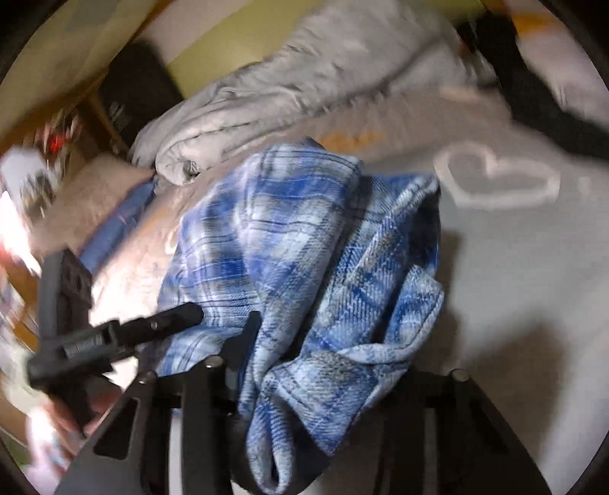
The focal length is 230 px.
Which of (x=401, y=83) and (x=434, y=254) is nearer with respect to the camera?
(x=434, y=254)

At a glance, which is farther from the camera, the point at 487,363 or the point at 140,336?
the point at 140,336

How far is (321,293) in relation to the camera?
0.092m

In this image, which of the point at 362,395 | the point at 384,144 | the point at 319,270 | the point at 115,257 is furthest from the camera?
the point at 115,257

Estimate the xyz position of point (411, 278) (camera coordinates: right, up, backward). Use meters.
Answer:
(0.044, -0.008, -0.087)

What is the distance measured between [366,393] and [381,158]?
0.891 ft

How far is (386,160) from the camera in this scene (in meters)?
0.255

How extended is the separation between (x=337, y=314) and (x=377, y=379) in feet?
0.091

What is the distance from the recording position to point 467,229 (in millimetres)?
139

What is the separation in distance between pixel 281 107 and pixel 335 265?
1.844 feet

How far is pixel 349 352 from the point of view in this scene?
0.074 meters

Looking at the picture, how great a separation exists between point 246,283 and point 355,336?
74mm

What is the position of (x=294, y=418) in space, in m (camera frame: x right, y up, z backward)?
(-0.003, -0.055, -0.066)

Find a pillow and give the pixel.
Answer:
[88, 198]

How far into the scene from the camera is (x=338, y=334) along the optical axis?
79 mm

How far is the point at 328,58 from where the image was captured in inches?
16.57

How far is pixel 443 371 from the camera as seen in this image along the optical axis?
9.3cm

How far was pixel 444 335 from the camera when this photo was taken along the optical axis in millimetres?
105
